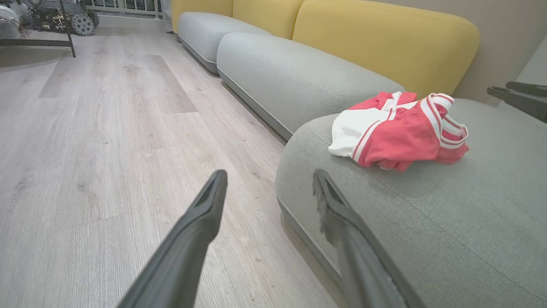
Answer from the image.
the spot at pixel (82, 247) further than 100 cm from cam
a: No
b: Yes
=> a
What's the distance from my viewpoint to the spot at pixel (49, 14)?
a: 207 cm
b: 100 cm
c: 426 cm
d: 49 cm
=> a
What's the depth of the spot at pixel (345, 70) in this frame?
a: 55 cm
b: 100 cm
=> b
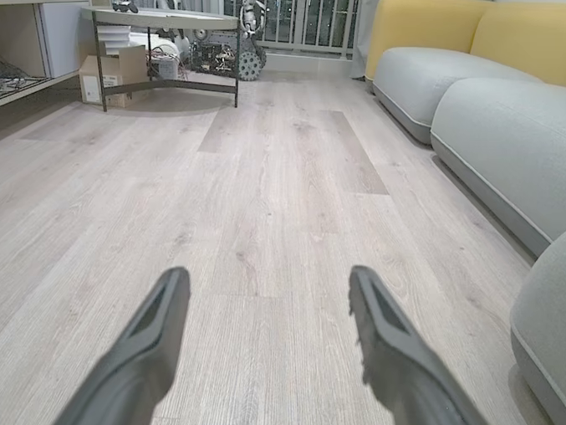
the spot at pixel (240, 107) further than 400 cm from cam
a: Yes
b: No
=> b
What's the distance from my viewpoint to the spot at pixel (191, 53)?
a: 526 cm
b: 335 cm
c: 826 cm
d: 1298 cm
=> b
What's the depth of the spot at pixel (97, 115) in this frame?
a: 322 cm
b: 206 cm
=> b
